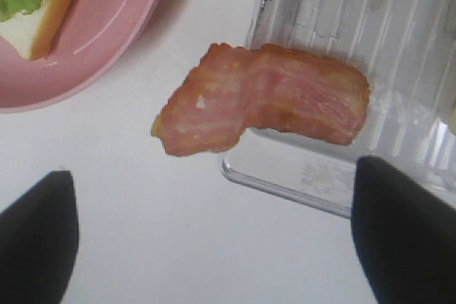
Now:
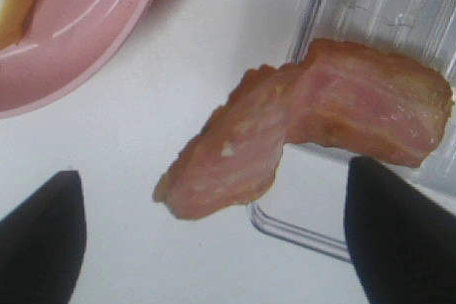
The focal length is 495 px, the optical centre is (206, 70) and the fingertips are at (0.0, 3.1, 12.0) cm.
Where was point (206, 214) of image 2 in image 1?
[188, 153]
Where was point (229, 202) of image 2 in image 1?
[205, 148]
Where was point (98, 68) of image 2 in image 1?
[107, 69]
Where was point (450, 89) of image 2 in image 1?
[367, 82]
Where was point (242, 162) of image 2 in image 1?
[212, 116]
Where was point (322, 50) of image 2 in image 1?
[272, 52]
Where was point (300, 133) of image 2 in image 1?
[261, 119]
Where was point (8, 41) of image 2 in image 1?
[41, 53]
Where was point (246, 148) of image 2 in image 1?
[215, 105]
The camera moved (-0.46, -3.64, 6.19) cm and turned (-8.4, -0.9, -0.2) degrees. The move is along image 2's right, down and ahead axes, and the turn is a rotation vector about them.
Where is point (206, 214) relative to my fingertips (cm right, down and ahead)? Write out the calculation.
In image 1: (188, 153)
Lens distortion: small
Corrected for the turn = (188, 153) rotated by (8.4, 0.9, 0.2) degrees = (196, 80)
Parallax in y = 80 - 214 = -134 px
Pixels from centre = 80 - 70 = 10 px
Depth = (focal length · move down - pixels from centre · move ahead) / parallax = (495 · (-3.64) - 10 · 6.19) / (-134) = (-1801.8 - 61.9) / (-134) = -1863.7 / (-134) = 13.9 cm
Right of the camera = (x - centre x) · depth / focal length = (206 - 206) · 13.9 / 495 = 0.0 cm
Down from the camera = (y - centre y) · depth / focal length = (214 - 70) · 13.9 / 495 = 4.0 cm
Offset = (right, down, depth) - fingertips = (0.0, 4.0, 13.9) - (0.0, 3.1, 12.0) = (0.0, 0.9, 1.9) cm
Between the fingers? maybe
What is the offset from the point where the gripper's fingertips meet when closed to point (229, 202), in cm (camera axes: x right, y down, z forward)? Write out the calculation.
In image 1: (205, 148)
Lens distortion: small
Corrected for the turn = (205, 148) rotated by (8.4, 0.9, 0.2) degrees = (213, 75)
Parallax in y = 75 - 202 = -127 px
Pixels from centre = 75 - 70 = 5 px
Depth = (focal length · move down - pixels from centre · move ahead) / parallax = (495 · (-3.64) - 5 · 6.19) / (-127) = (-1801.8 - 30.95) / (-127) = -1832.75 / (-127) = 14.4 cm
Right of the camera = (x - centre x) · depth / focal length = (229 - 206) · 14.4 / 495 = 0.7 cm
Down from the camera = (y - centre y) · depth / focal length = (202 - 70) · 14.4 / 495 = 3.8 cm
Offset = (right, down, depth) - fingertips = (0.7, 3.8, 14.4) - (0.0, 3.1, 12.0) = (0.7, 0.7, 2.4) cm
Between the fingers? no
